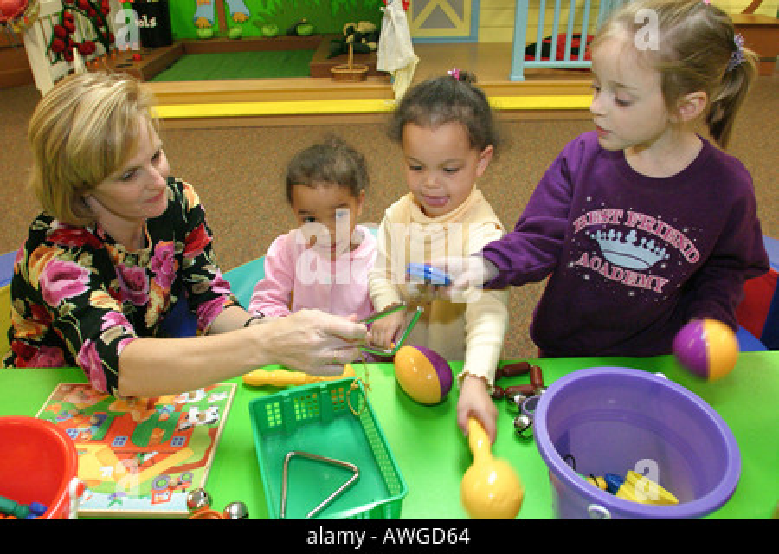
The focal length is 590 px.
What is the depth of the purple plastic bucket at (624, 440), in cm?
66.1
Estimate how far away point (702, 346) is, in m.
0.686
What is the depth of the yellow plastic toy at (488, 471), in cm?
59.9
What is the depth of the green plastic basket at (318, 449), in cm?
76.0
